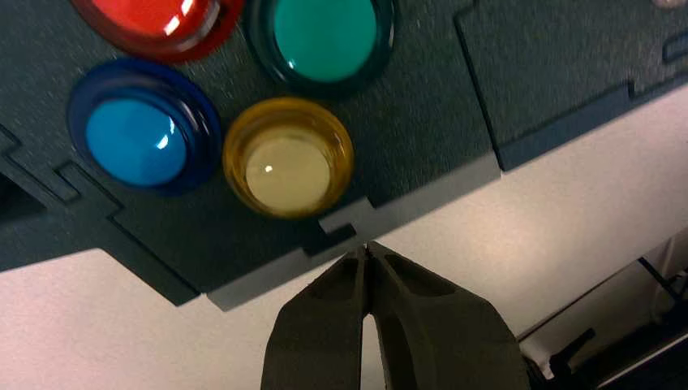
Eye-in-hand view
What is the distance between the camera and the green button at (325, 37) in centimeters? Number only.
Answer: 7.4
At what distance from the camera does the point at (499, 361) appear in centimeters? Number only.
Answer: 6.9
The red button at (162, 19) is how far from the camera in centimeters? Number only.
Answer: 6.8
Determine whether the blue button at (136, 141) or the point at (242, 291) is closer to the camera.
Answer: blue button at (136, 141)
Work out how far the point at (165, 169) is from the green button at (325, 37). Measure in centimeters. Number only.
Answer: 4.7
